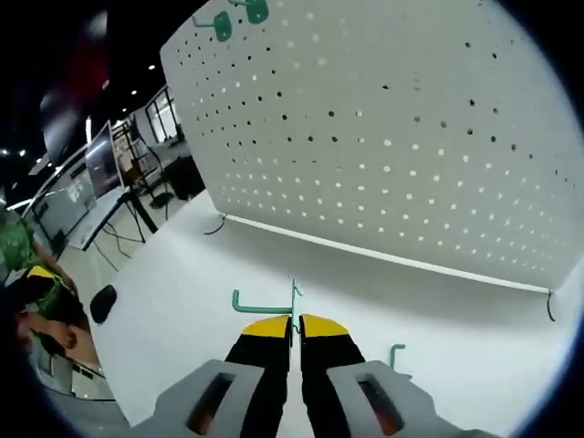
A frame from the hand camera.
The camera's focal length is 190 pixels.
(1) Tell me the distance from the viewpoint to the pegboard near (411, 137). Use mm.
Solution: I'd say 131 mm.
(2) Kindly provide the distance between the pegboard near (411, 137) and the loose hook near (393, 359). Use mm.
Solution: They're about 208 mm apart.
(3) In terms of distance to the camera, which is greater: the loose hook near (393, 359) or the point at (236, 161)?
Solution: The more distant is the point at (236, 161).
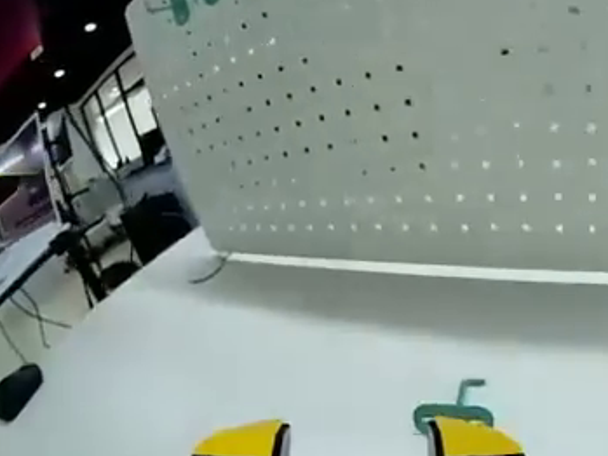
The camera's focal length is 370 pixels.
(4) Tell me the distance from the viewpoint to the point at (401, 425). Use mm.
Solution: I'd say 188 mm.
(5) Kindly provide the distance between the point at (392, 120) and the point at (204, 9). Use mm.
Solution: They're about 220 mm apart.
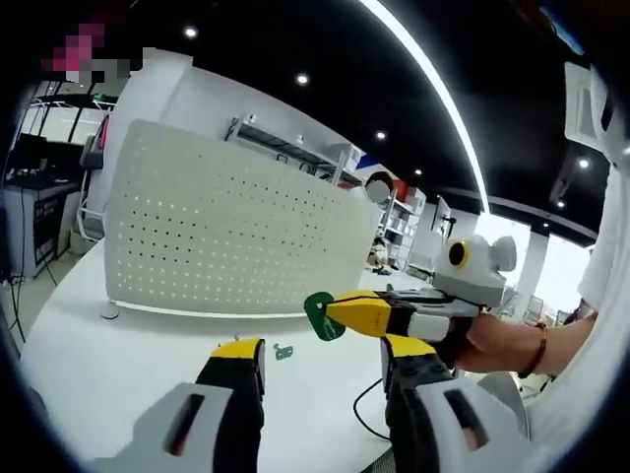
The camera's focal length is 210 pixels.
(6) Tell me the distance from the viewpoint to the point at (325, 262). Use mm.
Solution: I'd say 575 mm.
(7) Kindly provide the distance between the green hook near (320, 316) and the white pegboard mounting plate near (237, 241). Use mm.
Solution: They're about 311 mm apart.
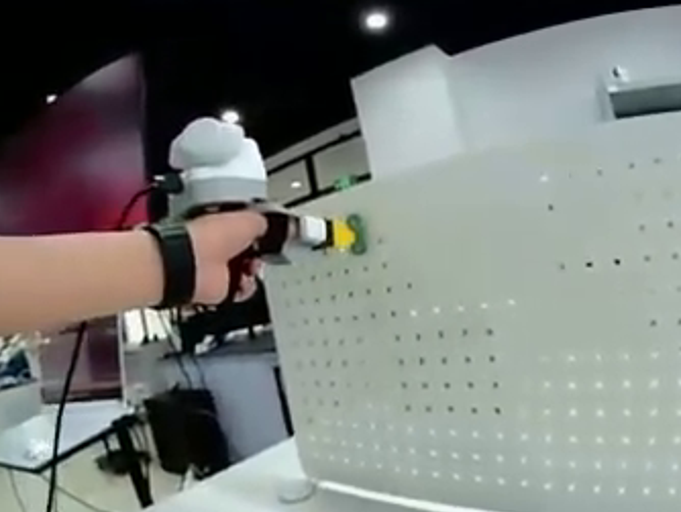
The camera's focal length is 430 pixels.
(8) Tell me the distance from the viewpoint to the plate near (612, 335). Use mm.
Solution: I'd say 307 mm.
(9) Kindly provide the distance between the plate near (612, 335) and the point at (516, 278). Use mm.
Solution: They're about 100 mm apart.
